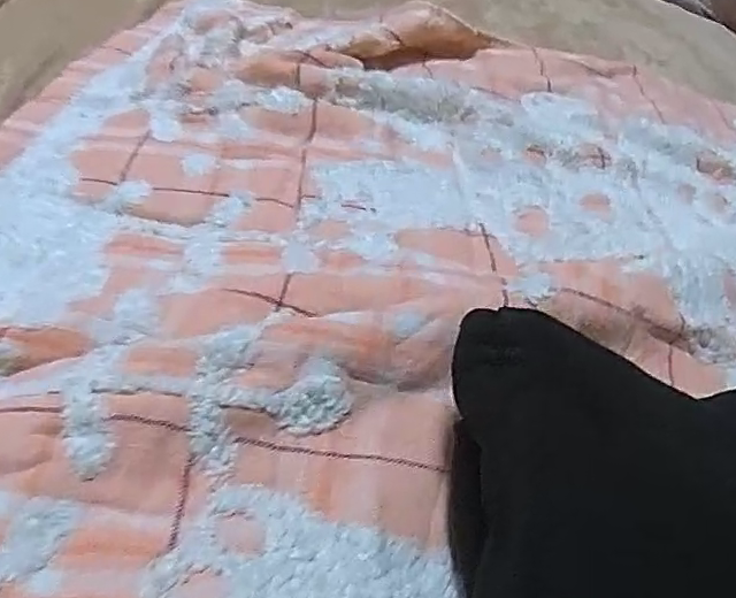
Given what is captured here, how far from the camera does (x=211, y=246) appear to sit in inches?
10.32

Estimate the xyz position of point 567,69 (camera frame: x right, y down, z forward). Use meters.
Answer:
(0.135, -0.163, 0.461)

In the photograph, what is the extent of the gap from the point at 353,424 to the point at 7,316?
0.117 meters

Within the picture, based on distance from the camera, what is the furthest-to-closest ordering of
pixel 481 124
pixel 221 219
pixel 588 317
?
pixel 481 124 → pixel 221 219 → pixel 588 317

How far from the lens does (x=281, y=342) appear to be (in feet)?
0.680

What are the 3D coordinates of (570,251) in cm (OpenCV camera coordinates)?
(8.7, -2.3, 29.8)

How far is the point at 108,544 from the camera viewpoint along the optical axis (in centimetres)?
16.2

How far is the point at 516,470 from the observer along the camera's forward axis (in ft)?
0.535

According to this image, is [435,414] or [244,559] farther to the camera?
[435,414]

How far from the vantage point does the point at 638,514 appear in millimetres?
163

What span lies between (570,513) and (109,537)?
116mm

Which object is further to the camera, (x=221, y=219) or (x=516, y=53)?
(x=516, y=53)

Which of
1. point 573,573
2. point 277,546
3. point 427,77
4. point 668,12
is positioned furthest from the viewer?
point 668,12

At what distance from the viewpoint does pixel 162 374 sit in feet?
0.633

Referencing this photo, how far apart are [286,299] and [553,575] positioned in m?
0.125

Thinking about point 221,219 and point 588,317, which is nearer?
point 588,317

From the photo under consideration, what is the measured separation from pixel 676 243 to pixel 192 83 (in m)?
0.249

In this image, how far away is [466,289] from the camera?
0.793ft

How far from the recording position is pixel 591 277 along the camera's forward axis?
0.257m

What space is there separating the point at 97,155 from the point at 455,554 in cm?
23.3

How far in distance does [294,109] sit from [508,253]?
0.413 ft

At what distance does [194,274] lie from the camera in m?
0.248

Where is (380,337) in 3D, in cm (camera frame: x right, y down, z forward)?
(0.4, 1.2, 21.5)
